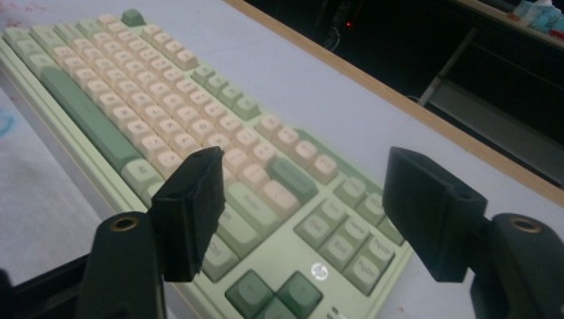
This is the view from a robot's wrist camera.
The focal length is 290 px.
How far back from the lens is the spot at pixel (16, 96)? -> Roughly 23.1 cm
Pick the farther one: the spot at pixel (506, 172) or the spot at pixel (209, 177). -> The spot at pixel (506, 172)
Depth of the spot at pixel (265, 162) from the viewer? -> Roughly 20.9 cm
